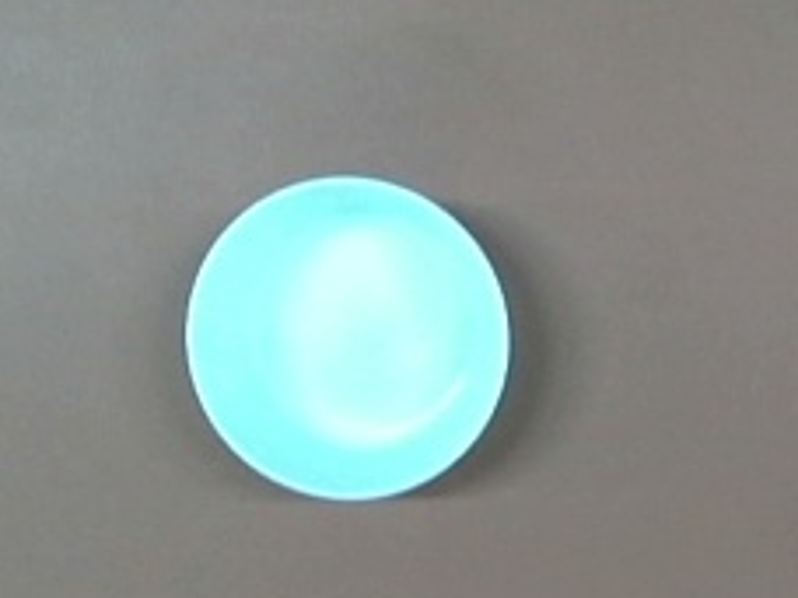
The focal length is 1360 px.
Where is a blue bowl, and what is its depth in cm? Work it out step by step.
Location: (348, 316)
Opposite edges: (187, 337), (509, 337)
Apparent span = 509 - 187 = 322 px
Real span ~ 12.1 cm
Depth = focal length * real span / apparent span = 1360 * 12.1 / 322 = 51.1 cm
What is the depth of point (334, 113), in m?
0.533
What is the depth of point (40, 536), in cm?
55.7
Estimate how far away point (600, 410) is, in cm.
54.7
